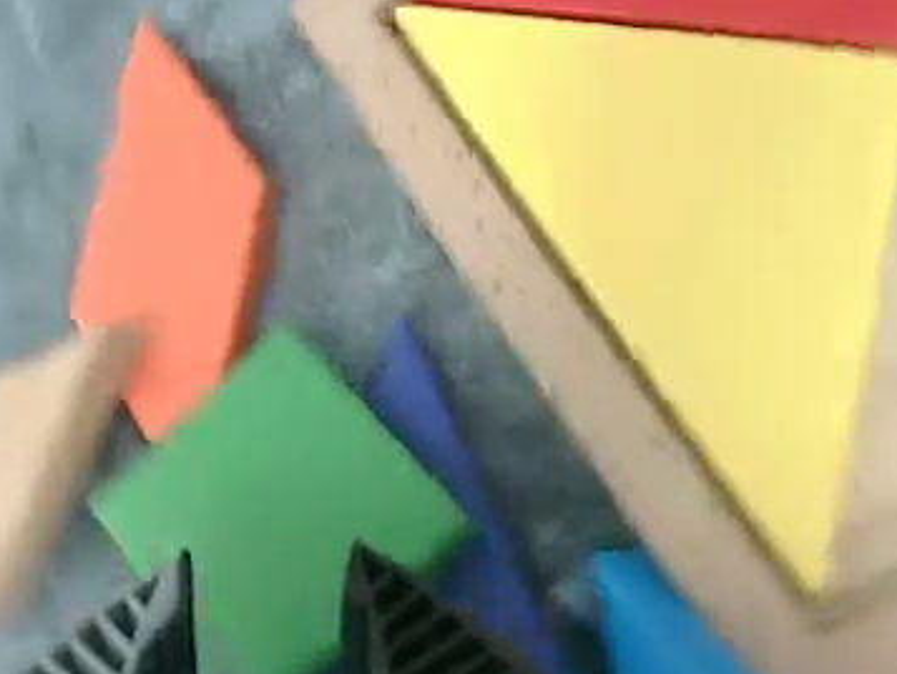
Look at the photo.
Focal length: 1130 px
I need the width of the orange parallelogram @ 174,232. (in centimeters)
Somewhere near 2.7 centimeters.
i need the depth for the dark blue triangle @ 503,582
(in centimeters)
Around 14.0 centimeters.
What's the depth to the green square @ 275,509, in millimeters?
It's roughly 138 millimeters from the lens.
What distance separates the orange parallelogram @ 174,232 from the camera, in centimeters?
It's 15.8 centimeters away.
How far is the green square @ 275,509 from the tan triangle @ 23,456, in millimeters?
I get 41 millimeters.
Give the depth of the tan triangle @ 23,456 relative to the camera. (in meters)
Somewhere near 0.158 meters.
